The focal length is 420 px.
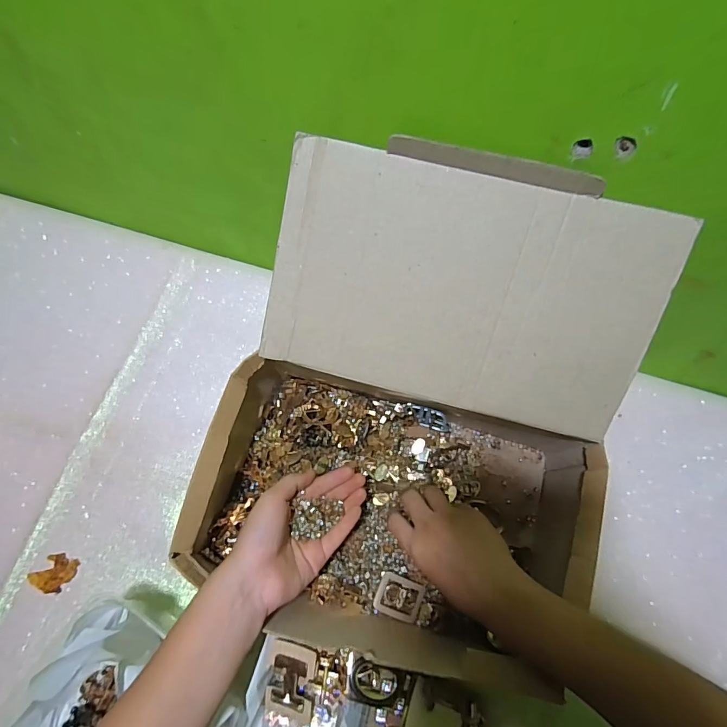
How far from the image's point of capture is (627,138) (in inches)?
10.66

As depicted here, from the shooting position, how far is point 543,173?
1.007ft

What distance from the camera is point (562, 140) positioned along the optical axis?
0.286m

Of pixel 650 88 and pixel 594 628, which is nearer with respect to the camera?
pixel 650 88

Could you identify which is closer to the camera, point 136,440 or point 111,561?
point 111,561

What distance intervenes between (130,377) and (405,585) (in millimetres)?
380

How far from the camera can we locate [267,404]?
461 mm

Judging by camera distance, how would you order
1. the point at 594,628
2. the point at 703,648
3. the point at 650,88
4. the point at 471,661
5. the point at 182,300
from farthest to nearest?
the point at 182,300
the point at 703,648
the point at 471,661
the point at 594,628
the point at 650,88

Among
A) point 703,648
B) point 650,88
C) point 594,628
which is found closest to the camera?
point 650,88

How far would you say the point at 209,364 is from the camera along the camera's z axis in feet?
1.627

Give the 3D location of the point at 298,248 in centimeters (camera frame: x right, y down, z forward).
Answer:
(-5.6, -10.0, 36.1)

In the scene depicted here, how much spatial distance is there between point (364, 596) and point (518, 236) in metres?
0.347

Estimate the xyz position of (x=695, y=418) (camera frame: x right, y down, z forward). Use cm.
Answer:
(37.7, 6.2, 47.3)

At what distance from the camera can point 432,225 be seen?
338mm

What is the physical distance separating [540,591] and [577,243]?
0.861 ft

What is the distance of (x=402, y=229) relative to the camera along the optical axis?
1.126 ft

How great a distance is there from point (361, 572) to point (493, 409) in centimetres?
20.2

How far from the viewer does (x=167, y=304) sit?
0.524 meters

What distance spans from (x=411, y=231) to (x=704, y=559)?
0.442 meters

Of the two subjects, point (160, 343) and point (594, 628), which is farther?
point (160, 343)

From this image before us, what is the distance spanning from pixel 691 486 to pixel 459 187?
410 millimetres

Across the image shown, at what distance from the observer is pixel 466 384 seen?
1.219 ft

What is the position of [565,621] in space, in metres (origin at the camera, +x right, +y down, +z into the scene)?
(0.137, 0.175, 0.283)
